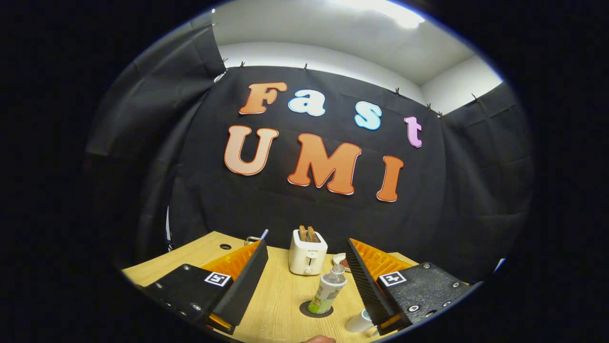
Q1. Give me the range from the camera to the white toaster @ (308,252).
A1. About 42.8 cm

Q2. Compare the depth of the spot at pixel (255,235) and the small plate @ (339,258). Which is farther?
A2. The spot at pixel (255,235)

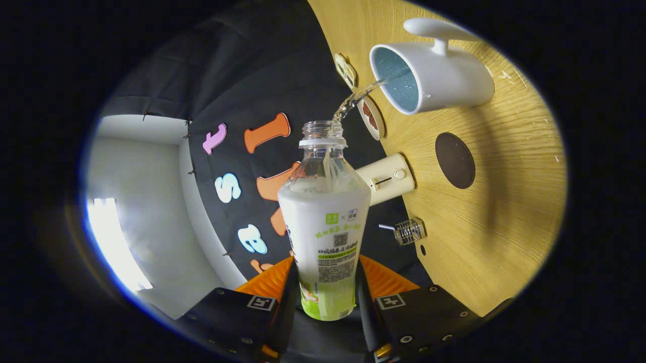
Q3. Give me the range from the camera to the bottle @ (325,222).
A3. About 8.3 cm

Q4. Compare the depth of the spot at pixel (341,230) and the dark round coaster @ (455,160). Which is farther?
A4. The dark round coaster @ (455,160)

